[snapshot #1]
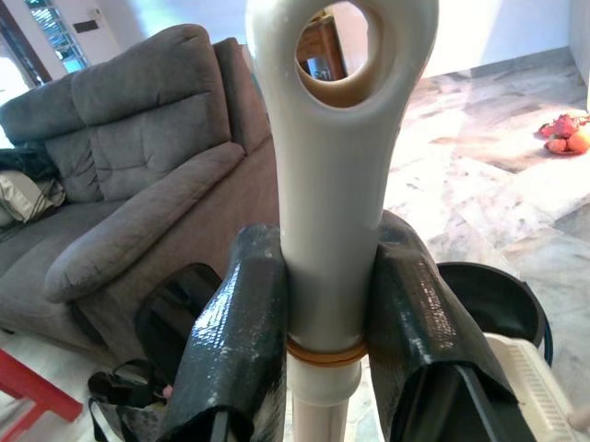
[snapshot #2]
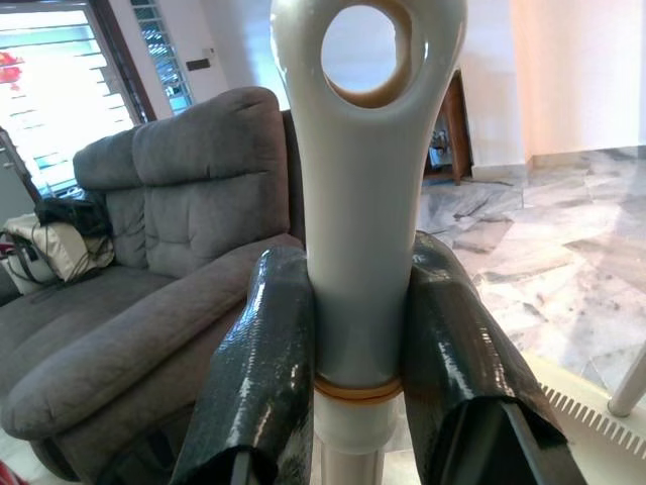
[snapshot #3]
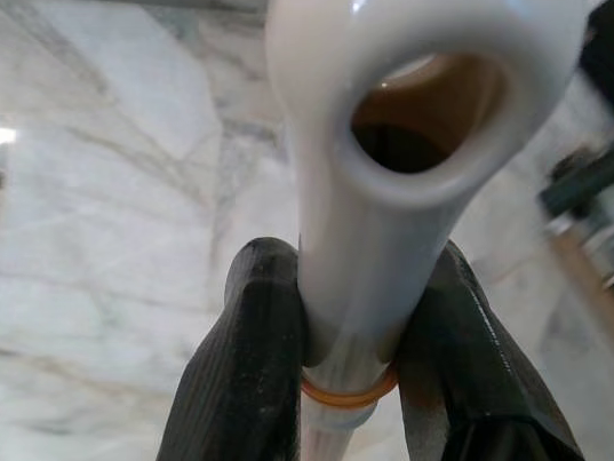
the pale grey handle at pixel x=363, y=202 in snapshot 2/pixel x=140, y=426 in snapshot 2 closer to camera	The pale grey handle at pixel x=363, y=202 in snapshot 2
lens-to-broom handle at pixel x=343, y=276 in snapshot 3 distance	3 inches
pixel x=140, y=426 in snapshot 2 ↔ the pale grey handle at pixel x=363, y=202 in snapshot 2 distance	35 inches
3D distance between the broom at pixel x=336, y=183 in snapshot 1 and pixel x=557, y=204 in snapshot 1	59 inches
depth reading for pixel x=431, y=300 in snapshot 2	3 inches
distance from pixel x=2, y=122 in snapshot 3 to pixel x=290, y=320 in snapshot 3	37 inches
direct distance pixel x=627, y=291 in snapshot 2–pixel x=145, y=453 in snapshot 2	55 inches
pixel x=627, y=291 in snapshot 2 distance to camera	51 inches
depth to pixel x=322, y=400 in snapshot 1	4 inches
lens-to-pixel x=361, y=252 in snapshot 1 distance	3 inches
